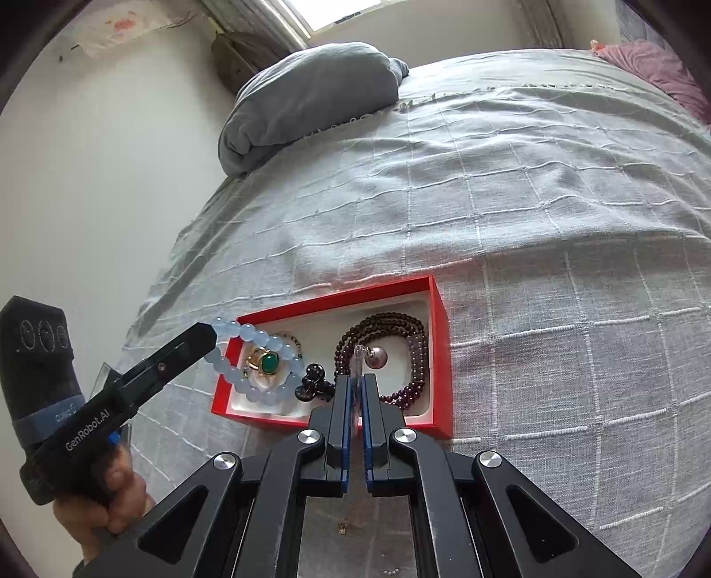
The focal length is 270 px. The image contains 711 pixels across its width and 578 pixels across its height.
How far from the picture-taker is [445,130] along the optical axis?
14.44 inches

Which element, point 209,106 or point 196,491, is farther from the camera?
point 209,106

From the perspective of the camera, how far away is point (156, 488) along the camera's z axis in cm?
25.4

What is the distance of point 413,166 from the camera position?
0.33 metres

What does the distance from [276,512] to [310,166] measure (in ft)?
1.94

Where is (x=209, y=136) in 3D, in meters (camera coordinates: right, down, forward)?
(-1.007, -1.200, 1.385)

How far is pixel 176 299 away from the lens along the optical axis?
50.4 cm

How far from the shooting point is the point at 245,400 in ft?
0.68

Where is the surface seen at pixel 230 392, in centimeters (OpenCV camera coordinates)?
(-10.9, 6.9, 21.1)

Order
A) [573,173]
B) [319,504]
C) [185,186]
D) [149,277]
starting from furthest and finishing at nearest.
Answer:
[185,186] > [149,277] > [573,173] > [319,504]

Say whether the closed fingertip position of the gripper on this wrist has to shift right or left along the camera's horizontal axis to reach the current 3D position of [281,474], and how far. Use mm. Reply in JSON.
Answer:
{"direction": "left", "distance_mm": 21}

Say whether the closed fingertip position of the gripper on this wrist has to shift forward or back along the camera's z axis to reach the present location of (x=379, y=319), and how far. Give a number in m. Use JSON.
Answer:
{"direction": "forward", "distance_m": 0.056}

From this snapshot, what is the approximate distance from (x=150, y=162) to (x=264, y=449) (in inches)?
66.09

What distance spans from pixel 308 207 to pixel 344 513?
0.40 m

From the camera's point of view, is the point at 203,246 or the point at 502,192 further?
the point at 203,246

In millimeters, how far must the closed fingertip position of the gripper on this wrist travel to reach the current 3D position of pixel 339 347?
60

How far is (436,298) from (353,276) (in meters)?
0.12

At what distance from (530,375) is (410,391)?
0.09 meters

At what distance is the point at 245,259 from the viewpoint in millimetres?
415

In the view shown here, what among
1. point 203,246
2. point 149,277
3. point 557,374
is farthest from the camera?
point 149,277

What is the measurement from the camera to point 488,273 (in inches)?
7.88

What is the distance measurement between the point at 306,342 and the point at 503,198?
23.6 cm

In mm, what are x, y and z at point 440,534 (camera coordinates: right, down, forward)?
(18, 47, 42)

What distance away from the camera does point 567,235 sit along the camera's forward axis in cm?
16.5

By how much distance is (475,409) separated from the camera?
0.16m

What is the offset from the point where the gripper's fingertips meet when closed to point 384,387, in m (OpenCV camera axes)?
(0.015, 0.008, 0.029)
